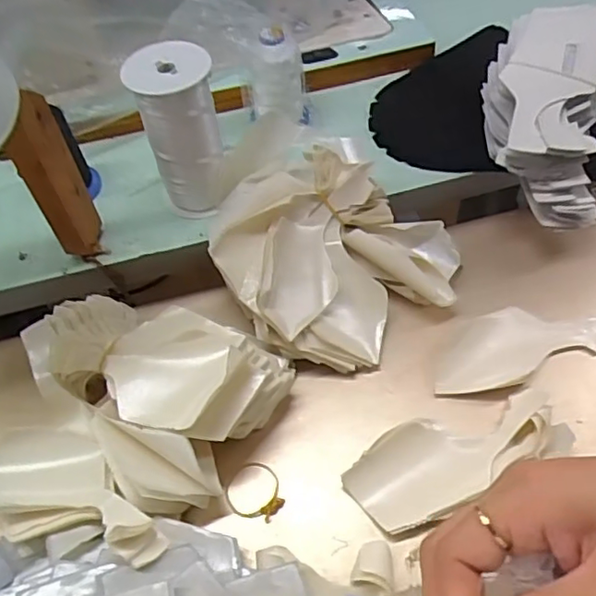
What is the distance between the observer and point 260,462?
1.681 ft

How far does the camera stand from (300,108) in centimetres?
69.4

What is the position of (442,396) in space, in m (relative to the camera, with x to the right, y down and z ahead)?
(0.128, 0.087, 0.534)

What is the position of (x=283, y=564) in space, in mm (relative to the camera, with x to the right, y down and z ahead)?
(-11, 198, 447)

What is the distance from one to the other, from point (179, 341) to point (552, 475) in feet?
1.08

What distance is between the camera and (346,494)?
490mm

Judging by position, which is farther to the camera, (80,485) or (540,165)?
(540,165)

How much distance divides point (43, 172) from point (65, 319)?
0.13 m

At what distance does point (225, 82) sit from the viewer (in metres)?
0.70

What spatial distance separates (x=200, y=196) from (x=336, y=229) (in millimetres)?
146

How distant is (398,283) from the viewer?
578 mm

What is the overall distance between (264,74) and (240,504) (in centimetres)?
43.1

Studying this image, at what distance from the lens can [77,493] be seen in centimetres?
45.7

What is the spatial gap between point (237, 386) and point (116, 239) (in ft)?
0.81

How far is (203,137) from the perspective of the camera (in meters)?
0.58

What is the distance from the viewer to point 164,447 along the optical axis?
0.46m

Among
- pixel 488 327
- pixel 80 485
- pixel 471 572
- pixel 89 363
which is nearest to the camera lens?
pixel 471 572

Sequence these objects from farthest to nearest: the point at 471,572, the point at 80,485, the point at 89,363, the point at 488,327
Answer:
the point at 488,327, the point at 89,363, the point at 80,485, the point at 471,572

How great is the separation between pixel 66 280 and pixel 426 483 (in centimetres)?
39.5

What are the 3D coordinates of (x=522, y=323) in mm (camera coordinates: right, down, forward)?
(212, 24, 567)

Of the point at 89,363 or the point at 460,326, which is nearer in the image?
the point at 89,363

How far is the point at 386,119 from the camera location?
706 mm

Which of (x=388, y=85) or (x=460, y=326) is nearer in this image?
(x=460, y=326)
